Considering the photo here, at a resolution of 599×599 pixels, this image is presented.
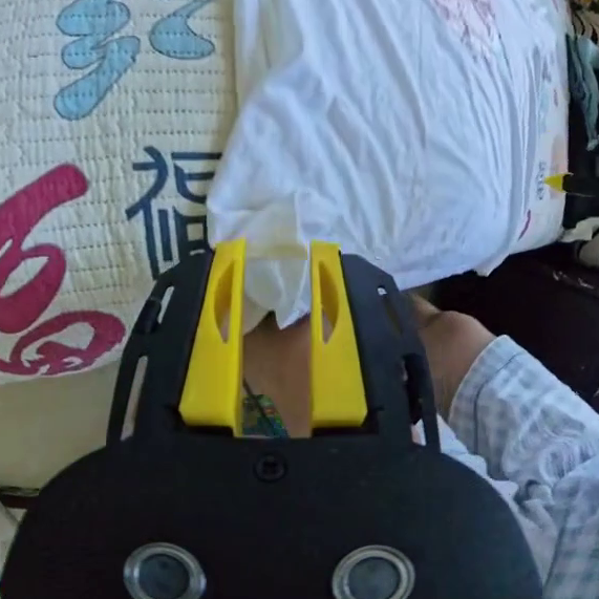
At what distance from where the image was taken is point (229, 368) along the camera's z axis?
75mm

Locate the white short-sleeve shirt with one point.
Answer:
(369,38)

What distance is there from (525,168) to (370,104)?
15.00 inches

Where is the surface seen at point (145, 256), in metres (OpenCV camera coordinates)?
(-0.091, -0.023, 0.158)

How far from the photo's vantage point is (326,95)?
6.86 inches

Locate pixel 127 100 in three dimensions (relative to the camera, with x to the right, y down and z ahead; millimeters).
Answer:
(-96, -106, 119)

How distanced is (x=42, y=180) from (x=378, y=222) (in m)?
0.250

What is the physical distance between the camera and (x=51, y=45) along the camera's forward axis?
3.19 inches

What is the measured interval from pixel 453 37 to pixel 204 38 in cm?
27.8

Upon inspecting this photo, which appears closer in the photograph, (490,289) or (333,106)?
(333,106)

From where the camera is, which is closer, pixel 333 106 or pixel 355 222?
pixel 333 106

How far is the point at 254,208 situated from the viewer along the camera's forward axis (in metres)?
0.181

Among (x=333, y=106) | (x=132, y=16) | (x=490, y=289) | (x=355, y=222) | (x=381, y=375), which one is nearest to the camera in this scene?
(x=381, y=375)

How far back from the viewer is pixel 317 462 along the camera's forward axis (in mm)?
54

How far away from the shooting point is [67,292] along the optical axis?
14.0 cm

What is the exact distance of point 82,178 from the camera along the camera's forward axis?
0.409 ft

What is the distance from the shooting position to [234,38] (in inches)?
5.12

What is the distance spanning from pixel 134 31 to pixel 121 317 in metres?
0.176

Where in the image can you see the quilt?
[0,38]
